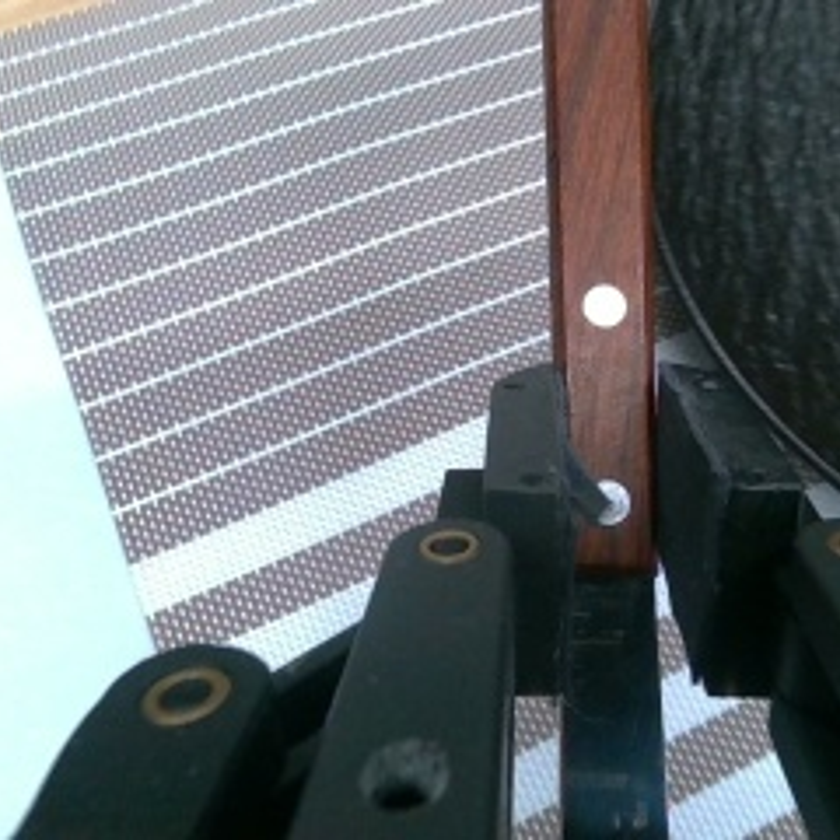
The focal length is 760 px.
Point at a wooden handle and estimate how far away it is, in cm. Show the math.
Pixel: (589, 253)
Endpoints: (555, 289), (650, 287)
Size in pixels = sqrt((650 - 555)^2 + (289 - 287)^2) = 95 px
True size: about 1.2 cm
Depth = focal length * true size / size in pixels = 760 * 1.2 / 95 = 9.6 cm
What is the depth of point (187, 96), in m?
0.193
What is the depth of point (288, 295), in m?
0.178
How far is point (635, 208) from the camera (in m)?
0.099
